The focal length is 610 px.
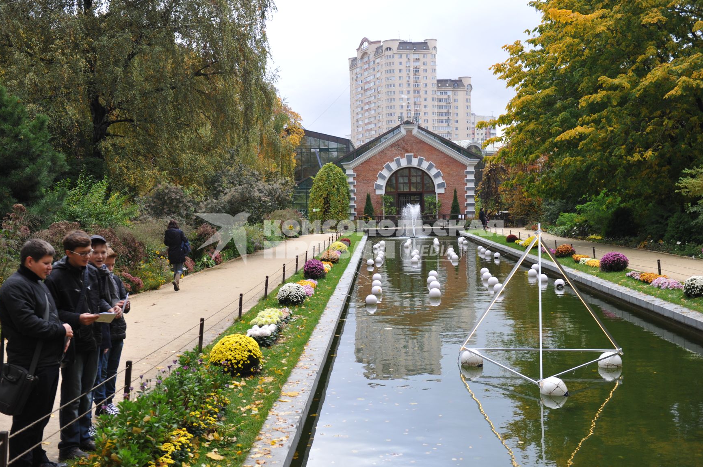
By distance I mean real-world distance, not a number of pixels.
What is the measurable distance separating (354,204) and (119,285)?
44261mm

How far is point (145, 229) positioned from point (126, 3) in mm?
8351

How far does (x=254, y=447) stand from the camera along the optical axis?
5618 millimetres

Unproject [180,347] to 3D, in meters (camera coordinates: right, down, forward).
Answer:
(-2.59, 1.73, 9.18)

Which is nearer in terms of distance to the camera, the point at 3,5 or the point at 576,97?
the point at 3,5

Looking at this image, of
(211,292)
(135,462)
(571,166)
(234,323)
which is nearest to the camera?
(135,462)

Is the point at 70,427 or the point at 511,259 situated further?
the point at 511,259

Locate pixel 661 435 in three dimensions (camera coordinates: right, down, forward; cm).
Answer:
(322, 210, 632)

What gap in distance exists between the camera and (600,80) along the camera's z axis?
23.4 metres

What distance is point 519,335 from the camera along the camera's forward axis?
1120 cm

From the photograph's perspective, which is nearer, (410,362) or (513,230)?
(410,362)

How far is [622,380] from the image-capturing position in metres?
8.39

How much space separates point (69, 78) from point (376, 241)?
2224cm

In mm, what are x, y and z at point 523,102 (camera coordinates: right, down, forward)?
(7668, -5860, 27239)

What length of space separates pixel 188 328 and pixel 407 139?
135ft

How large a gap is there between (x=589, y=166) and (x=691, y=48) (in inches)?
219

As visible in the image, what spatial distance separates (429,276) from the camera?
56.9 ft

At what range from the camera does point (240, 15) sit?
22.2 m

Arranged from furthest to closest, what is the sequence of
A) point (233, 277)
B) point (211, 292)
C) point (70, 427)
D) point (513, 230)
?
point (513, 230)
point (233, 277)
point (211, 292)
point (70, 427)

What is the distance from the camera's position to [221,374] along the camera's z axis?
7355 millimetres

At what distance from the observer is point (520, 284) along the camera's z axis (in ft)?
59.8

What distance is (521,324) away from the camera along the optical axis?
12285mm

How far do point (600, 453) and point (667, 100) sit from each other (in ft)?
67.5
